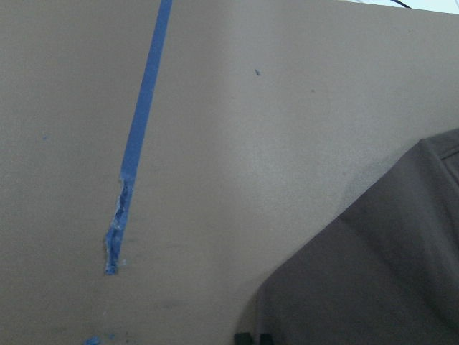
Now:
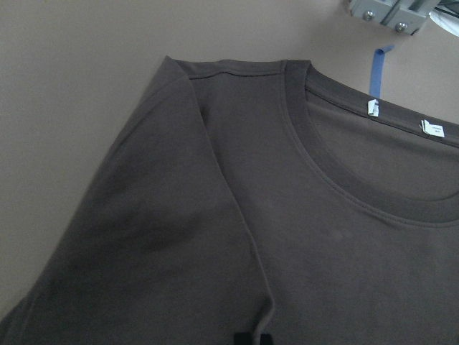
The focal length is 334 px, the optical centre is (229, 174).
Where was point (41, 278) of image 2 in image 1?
out of view
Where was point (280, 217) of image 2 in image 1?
out of view
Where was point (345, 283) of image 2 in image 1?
out of view
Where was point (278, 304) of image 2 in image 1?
out of view
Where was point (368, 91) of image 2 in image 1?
out of view
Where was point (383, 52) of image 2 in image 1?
out of view
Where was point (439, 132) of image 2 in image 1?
out of view
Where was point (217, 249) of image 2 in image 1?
out of view
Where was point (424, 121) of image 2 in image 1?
out of view
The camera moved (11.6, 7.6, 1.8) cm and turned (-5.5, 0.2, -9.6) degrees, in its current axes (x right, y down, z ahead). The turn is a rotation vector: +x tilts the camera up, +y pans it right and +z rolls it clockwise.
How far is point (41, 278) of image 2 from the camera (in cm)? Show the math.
In image 1: out of view, so can't triangulate
Estimated depth ≈ 18.8 cm
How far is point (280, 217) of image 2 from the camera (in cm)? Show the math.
In image 1: out of view, so can't triangulate
Estimated depth ≈ 22.7 cm
